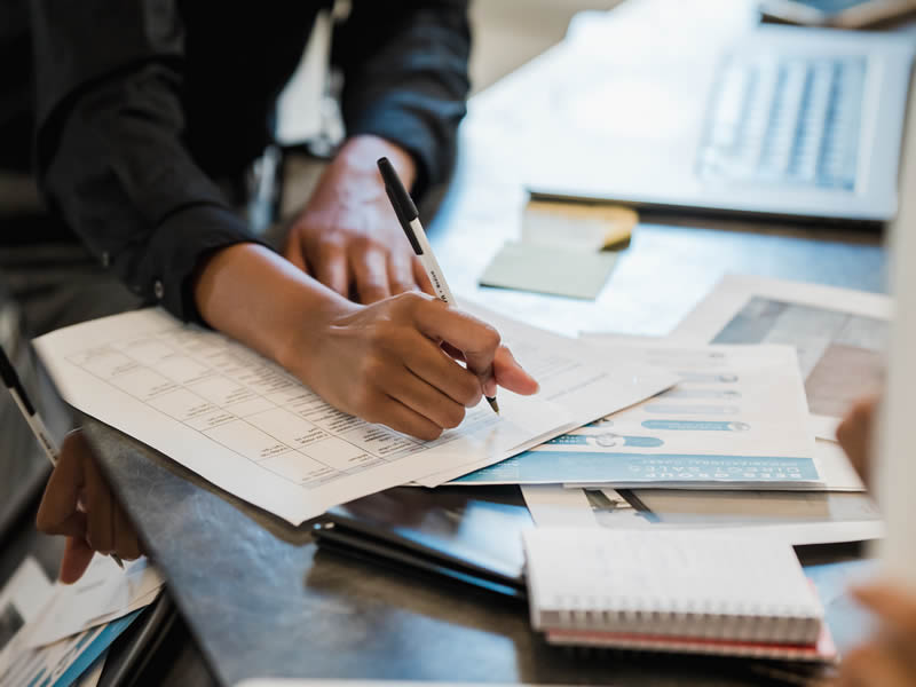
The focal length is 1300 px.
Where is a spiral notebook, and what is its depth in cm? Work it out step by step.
Pixel: (673, 594)
Opposite edges: (527, 574), (822, 613)
Apparent size = sqrt((822 - 527)**2 + (613 - 574)**2) = 298 px
Actual size ~ 13.7 cm
Depth = focal length * actual size / apparent size = 1300 * 13.7 / 298 = 59.8 cm
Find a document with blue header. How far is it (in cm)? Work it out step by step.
Pixel: (689, 428)
Opposite edges: (459, 480), (806, 404)
Apparent size = sqrt((806 - 459)**2 + (480 - 404)**2) = 355 px
Actual size ~ 20.1 cm
Depth = focal length * actual size / apparent size = 1300 * 20.1 / 355 = 73.6 cm
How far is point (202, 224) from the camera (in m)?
0.869
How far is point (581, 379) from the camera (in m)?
0.789
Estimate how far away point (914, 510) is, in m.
0.517
